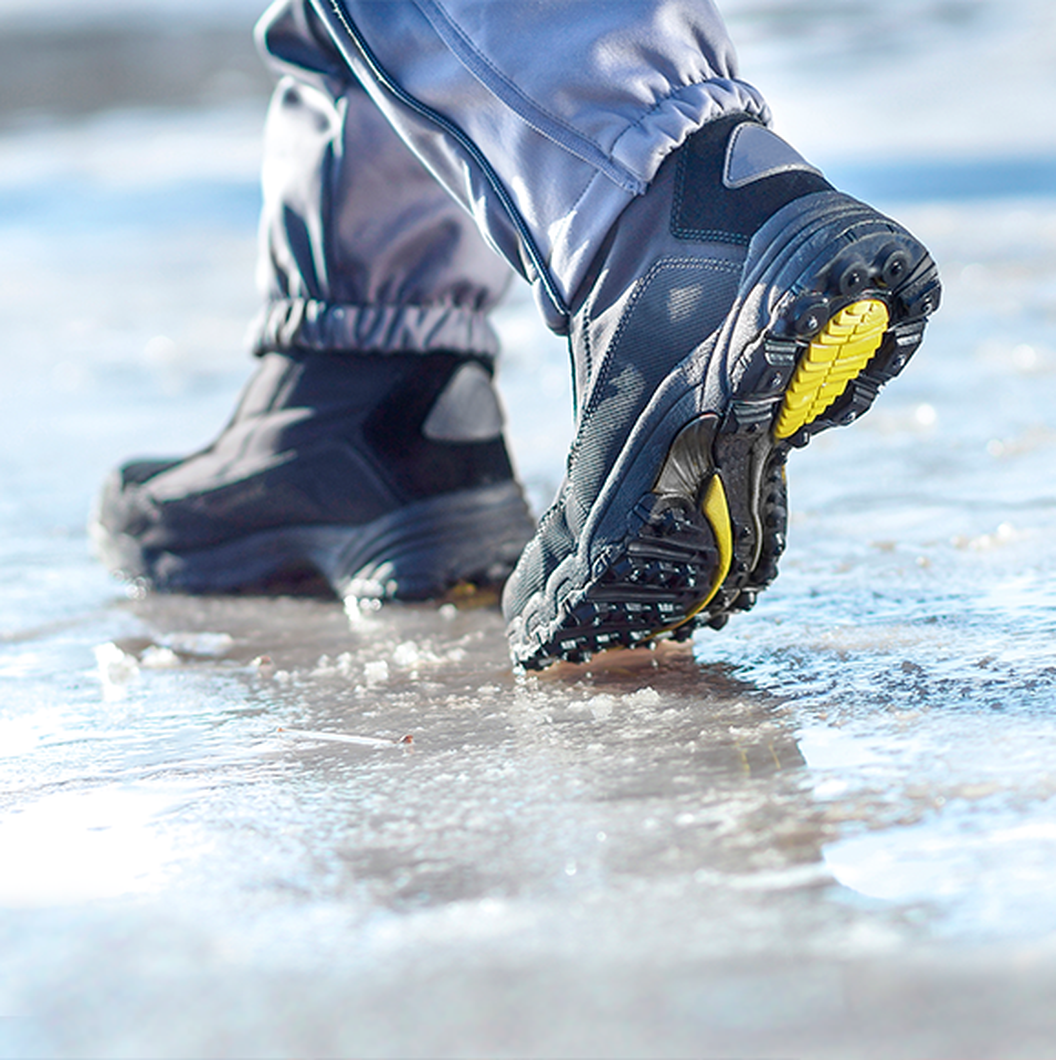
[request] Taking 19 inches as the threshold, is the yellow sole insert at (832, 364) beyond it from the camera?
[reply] Yes.
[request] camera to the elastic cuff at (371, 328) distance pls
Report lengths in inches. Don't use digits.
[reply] Fifty-three inches.
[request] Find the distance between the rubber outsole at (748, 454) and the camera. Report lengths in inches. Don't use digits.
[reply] Forty-two inches.
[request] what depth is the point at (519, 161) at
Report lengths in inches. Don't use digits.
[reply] Forty-three inches.
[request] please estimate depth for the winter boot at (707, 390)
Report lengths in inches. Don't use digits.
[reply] Forty-one inches.
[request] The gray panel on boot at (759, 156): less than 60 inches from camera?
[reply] Yes.
